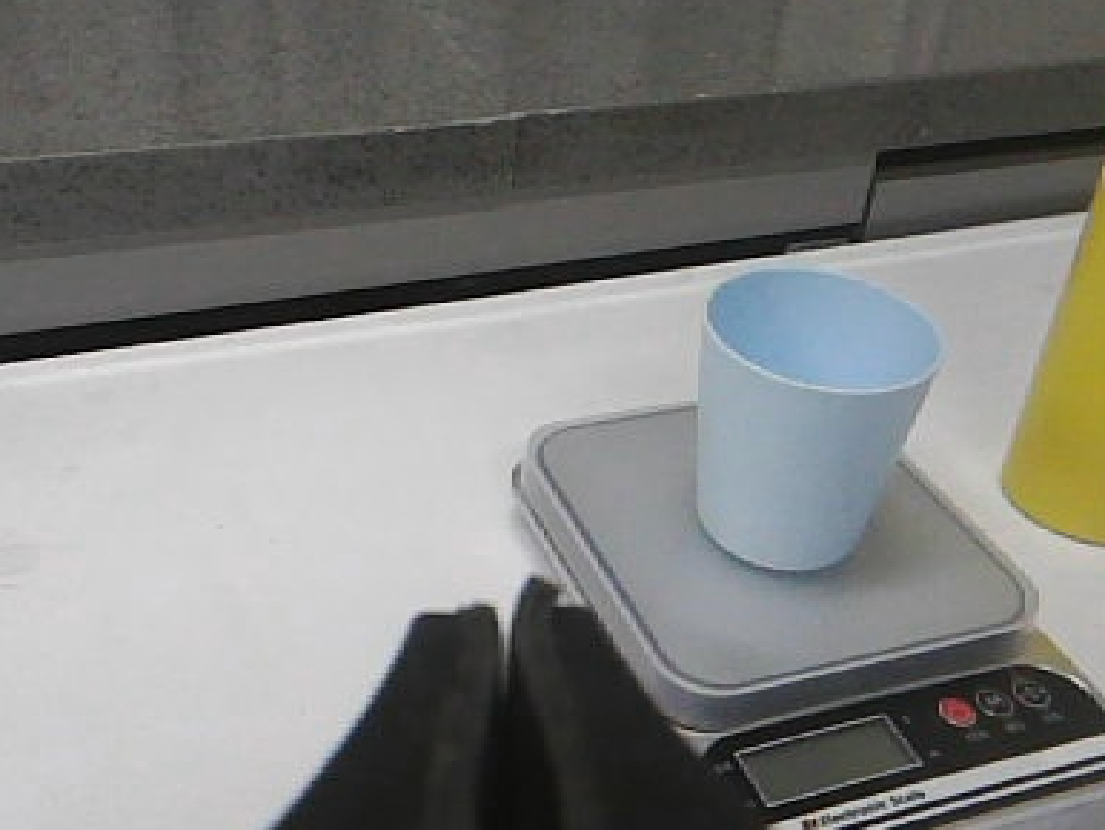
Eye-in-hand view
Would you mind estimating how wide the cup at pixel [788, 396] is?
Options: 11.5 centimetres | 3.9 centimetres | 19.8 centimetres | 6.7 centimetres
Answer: 6.7 centimetres
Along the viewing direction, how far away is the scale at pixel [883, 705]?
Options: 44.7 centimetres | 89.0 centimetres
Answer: 44.7 centimetres
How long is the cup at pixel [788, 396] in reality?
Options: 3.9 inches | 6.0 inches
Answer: 3.9 inches
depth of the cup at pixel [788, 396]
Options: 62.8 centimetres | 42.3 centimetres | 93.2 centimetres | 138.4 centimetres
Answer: 42.3 centimetres
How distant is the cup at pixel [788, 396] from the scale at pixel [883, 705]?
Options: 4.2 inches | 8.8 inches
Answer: 4.2 inches
